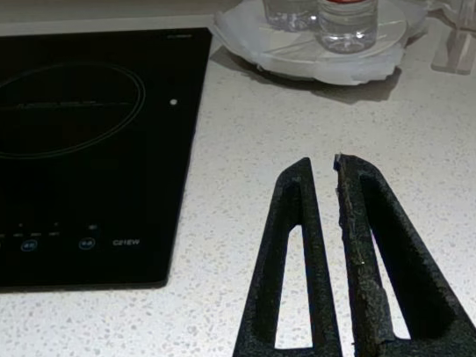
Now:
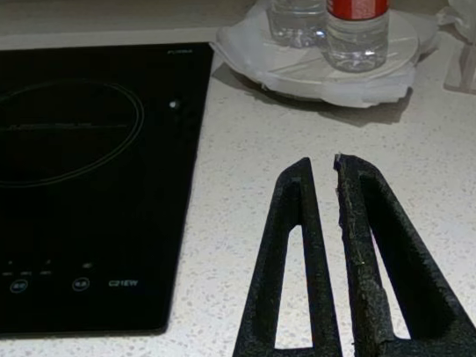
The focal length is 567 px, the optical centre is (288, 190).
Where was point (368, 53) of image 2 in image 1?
[358, 35]
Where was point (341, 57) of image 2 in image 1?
[333, 39]
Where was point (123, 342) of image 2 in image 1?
[126, 294]
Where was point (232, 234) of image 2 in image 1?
[228, 200]
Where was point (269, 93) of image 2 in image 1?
[264, 73]
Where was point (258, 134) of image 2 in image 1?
[254, 111]
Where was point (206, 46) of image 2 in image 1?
[205, 30]
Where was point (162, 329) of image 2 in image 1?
[163, 282]
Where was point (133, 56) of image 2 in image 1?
[135, 41]
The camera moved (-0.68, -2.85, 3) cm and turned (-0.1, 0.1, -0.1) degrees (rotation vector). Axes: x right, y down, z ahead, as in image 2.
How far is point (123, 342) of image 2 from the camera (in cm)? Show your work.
Match in image 1: (126, 294)
Lens distortion: small
With the camera's turn undone = (126, 294) rotated by (0.1, -0.1, 0.1) degrees = (125, 293)
Parallax in y = 293 - 342 = -49 px
Pixels from centre = 293 - 190 = 103 px
Depth = (focal length * move down - pixels from centre * move ahead) / parallax = (567 * (-2.85) - 103 * 3) / (-49) = (-1615.95 - 309) / (-49) = -1924.95 / (-49) = 39.3 cm
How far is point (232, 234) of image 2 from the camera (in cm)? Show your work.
Match in image 1: (228, 200)
Lens distortion: small
With the camera's turn undone = (228, 200) rotated by (0.1, -0.1, 0.1) degrees = (227, 199)
Parallax in y = 199 - 234 = -35 px
Pixels from centre = 199 - 190 = 9 px
Depth = (focal length * move down - pixels from centre * move ahead) / parallax = (567 * (-2.85) - 9 * 3) / (-35) = (-1615.95 - 27) / (-35) = -1642.95 / (-35) = 46.9 cm
